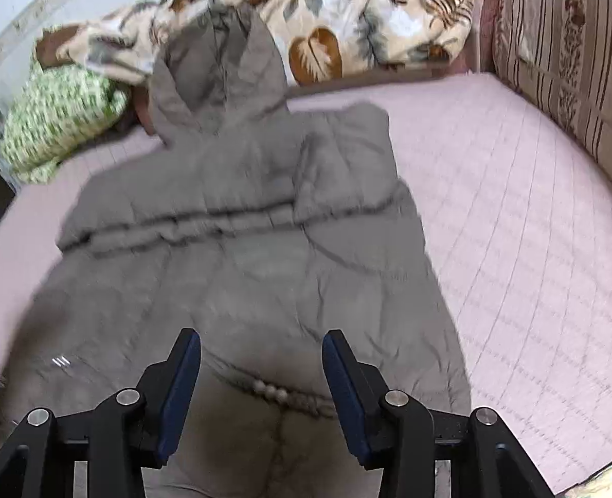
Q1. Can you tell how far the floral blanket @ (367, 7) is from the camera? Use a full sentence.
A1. Along the camera's viewing axis, the floral blanket @ (367, 7) is 47.8 centimeters out.

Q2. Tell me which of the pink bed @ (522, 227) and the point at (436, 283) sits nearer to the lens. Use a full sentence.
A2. Between the point at (436, 283) and the pink bed @ (522, 227), the nearer to the camera turns out to be the point at (436, 283).

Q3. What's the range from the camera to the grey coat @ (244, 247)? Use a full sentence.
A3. The range from the camera to the grey coat @ (244, 247) is 31.6 centimeters.

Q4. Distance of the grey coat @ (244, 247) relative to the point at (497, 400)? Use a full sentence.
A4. Taking depth into account, the point at (497, 400) and the grey coat @ (244, 247) are 27.5 centimeters apart.

